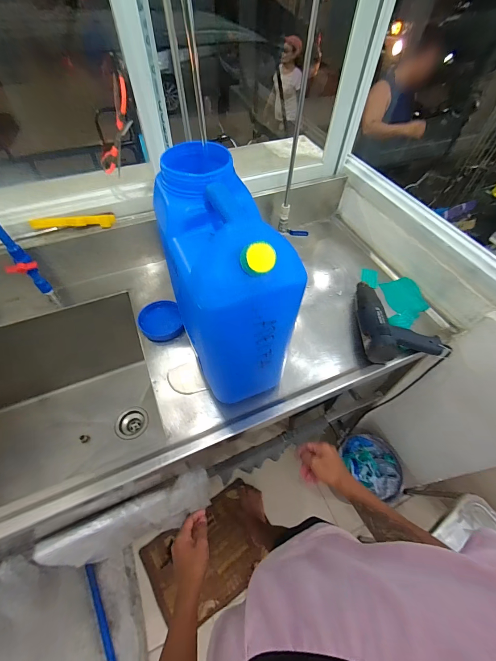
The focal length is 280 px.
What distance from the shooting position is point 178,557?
52.6 cm

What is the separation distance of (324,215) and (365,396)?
0.788 meters

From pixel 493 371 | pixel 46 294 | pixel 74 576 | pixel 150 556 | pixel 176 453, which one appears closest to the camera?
pixel 176 453

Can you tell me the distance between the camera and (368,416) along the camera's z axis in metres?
1.268

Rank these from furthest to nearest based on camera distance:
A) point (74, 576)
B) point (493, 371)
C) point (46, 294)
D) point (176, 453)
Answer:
point (74, 576), point (46, 294), point (493, 371), point (176, 453)

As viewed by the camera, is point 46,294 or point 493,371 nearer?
point 493,371

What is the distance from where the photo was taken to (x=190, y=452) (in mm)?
572

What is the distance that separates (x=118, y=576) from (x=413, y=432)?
4.059 feet

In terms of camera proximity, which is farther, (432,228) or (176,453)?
(432,228)

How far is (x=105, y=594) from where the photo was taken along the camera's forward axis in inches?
39.93

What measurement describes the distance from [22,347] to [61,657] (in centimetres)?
100.3

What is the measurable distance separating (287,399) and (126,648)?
3.564ft

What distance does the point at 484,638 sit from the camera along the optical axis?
0.557ft

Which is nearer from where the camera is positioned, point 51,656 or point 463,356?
point 463,356

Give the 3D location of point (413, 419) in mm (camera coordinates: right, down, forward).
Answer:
(601, 323, 1017)

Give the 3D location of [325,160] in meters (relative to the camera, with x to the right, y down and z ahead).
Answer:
(0.257, -0.564, 0.928)

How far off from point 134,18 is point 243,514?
1563 millimetres

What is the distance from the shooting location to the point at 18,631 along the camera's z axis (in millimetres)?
814

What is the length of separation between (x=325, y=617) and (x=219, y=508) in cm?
116.9

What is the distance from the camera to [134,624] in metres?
0.998

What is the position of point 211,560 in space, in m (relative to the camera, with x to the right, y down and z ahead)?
(-0.147, 0.934, 1.134)

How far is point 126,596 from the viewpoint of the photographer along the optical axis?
103.9 cm

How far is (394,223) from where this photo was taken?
84.0 centimetres
